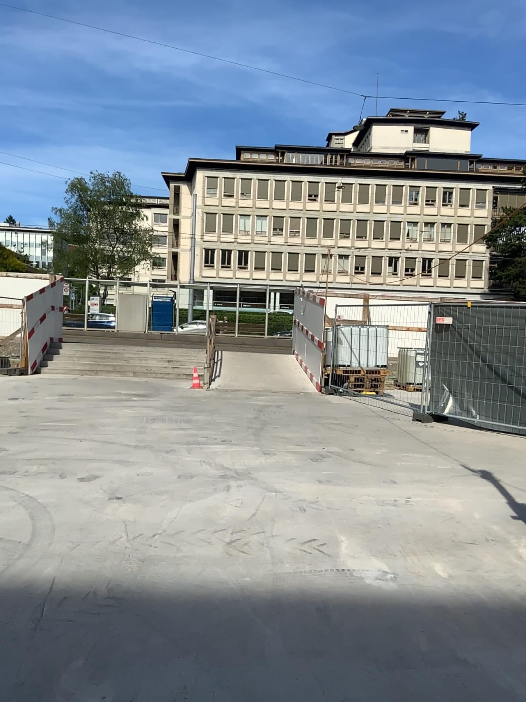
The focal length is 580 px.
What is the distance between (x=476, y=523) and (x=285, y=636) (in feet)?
7.84

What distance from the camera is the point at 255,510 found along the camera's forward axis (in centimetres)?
481

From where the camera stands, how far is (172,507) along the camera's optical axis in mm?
4797

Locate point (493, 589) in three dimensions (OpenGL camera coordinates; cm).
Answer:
(142, -151, -359)

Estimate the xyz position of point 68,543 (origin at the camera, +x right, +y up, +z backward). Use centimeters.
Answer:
(-132, -136, -398)

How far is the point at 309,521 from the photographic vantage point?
464 cm

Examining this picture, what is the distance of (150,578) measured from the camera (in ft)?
11.5

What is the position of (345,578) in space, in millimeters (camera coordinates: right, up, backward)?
(522, -1474, -3662)

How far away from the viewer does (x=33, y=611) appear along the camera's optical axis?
307 centimetres

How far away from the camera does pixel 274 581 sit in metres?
3.58

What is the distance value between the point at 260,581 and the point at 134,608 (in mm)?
795

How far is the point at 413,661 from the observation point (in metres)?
2.83

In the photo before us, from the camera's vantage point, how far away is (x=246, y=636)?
2980 millimetres

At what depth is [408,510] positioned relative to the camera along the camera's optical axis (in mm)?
4996
